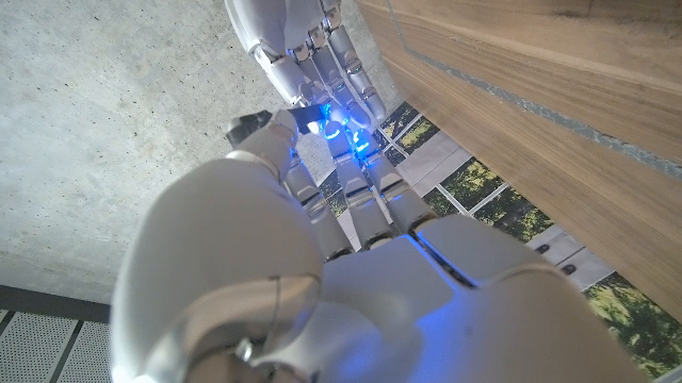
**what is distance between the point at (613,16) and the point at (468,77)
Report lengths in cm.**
Somewhere around 23.3cm.

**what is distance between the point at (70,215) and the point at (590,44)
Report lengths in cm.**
Somewhere around 130.8cm.

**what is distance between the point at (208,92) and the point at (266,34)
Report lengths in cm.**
Somewhere around 67.4cm.

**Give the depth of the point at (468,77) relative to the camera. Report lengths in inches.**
I'd estimate 15.9in.

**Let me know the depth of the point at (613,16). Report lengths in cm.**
Somewhere near 17.9cm.

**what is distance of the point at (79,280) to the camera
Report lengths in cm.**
The point at (79,280) sits about 98.3cm away.

